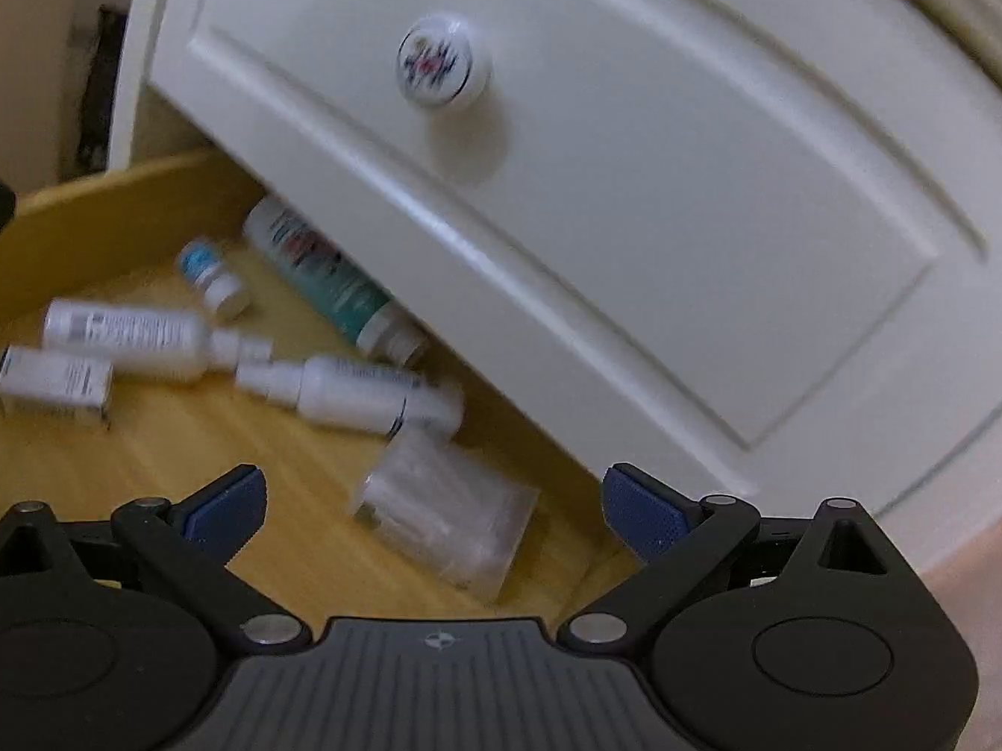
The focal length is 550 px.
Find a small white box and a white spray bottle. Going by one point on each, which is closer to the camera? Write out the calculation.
Small white box: at (52, 385), depth ≈ 22.8 cm
White spray bottle: at (356, 393), depth ≈ 29.9 cm
Comparison: 22.8 < 29.9
Closer to the camera: small white box
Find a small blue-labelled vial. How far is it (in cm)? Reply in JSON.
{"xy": [213, 274], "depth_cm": 32.7}
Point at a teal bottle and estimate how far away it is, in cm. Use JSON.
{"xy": [327, 281], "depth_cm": 35.0}
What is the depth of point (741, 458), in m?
0.158
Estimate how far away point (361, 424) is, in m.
0.304
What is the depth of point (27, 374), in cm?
22.4
